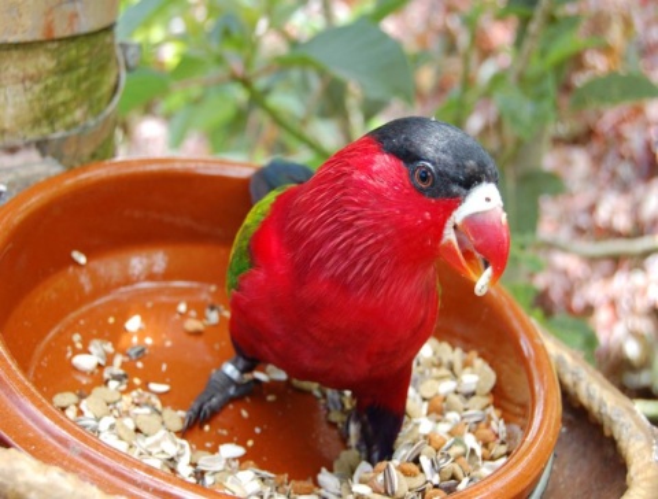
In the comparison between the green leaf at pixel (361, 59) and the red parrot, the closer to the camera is the red parrot.
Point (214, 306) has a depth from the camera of 566 millimetres.
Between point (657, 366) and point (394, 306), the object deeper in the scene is point (657, 366).
